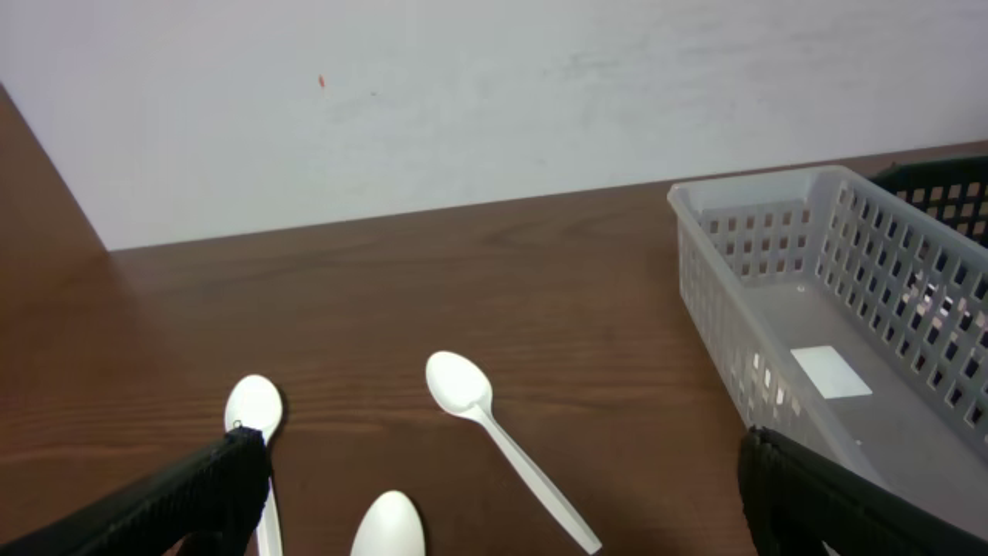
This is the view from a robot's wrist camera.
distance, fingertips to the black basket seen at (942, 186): 41 centimetres
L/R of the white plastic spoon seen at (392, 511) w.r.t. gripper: Left
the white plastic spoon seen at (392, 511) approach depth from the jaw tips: 11 centimetres
